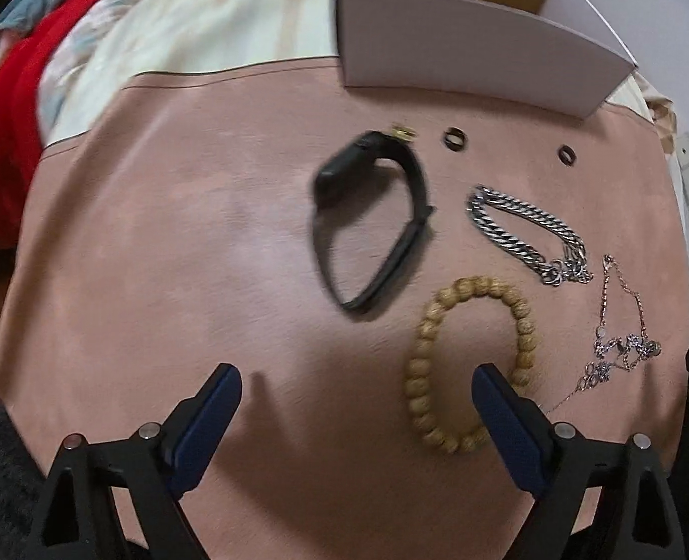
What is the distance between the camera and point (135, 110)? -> 148 mm
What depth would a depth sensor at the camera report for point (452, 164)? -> 143 mm
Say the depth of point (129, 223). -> 144 mm
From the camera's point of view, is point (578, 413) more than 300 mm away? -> No
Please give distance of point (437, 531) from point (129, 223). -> 236 mm
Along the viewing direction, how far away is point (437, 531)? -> 113 mm
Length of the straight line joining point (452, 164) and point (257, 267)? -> 109 mm
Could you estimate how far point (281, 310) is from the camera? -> 134 mm
